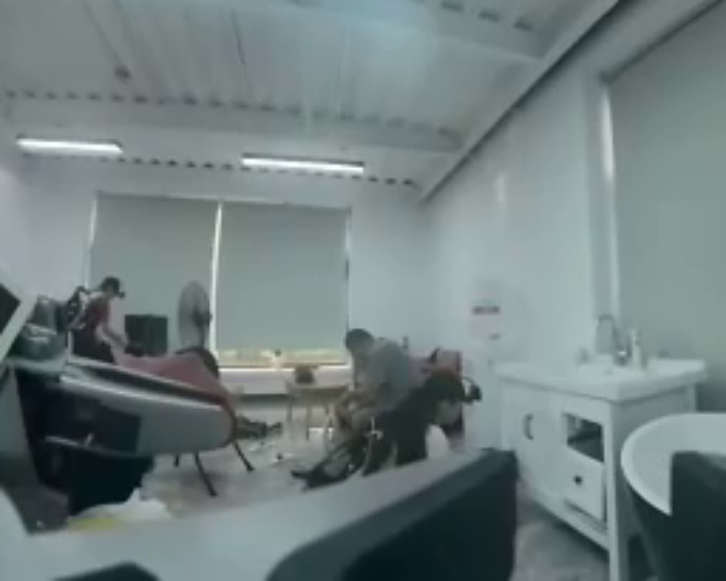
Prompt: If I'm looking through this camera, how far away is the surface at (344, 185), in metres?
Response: Around 5.46 metres.

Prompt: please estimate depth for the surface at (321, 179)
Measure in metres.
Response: That's 5.45 metres.

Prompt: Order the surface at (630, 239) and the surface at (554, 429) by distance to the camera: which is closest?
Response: The surface at (554, 429), I think.

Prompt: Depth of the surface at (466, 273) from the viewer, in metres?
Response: I'd say 4.36 metres.

